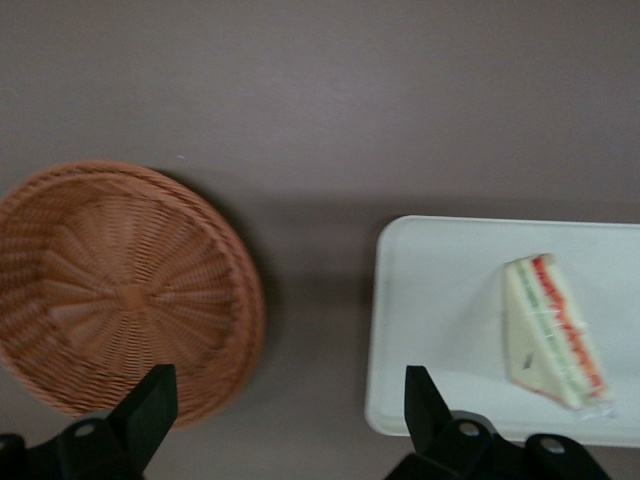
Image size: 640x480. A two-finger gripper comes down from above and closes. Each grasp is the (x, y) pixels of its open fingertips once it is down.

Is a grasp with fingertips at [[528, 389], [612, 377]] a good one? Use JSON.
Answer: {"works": true}

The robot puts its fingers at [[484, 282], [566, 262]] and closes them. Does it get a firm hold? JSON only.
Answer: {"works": false, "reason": "slips"}

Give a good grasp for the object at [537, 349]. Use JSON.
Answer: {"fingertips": [[537, 402], [607, 370]]}

